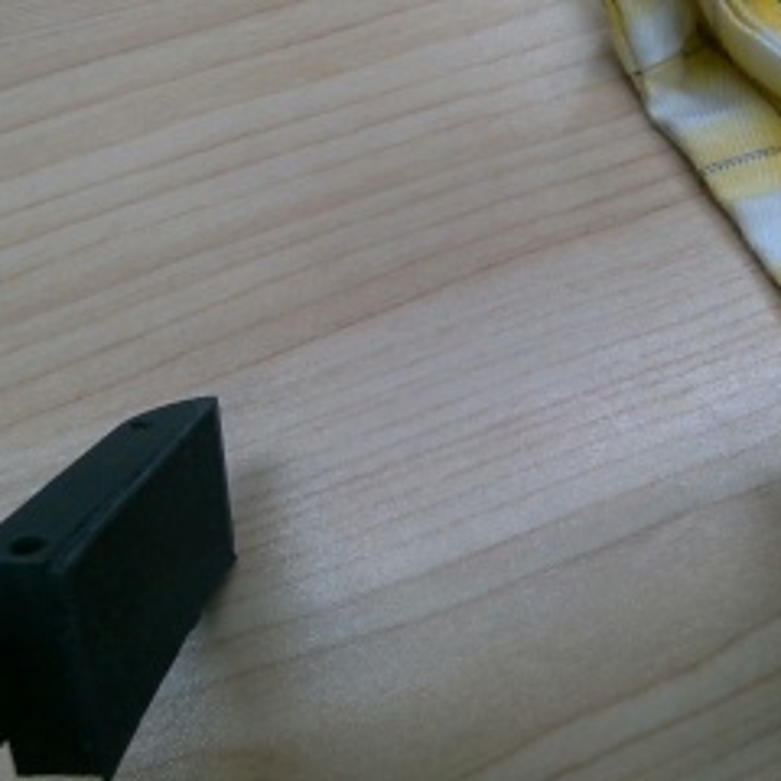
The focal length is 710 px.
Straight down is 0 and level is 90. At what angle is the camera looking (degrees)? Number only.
23
